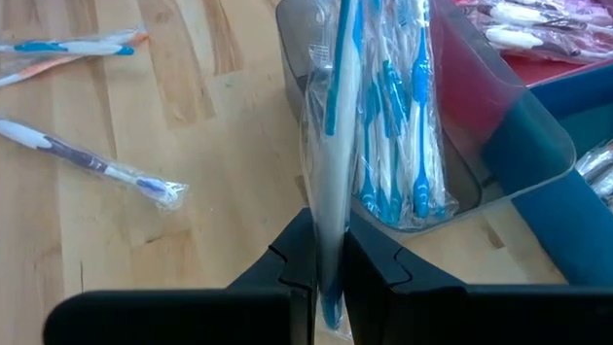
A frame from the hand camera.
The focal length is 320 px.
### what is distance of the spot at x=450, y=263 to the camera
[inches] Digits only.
9.3

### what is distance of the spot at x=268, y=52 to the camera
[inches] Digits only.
12.7

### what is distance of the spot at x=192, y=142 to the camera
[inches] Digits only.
10.6

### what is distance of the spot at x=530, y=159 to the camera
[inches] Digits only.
8.7

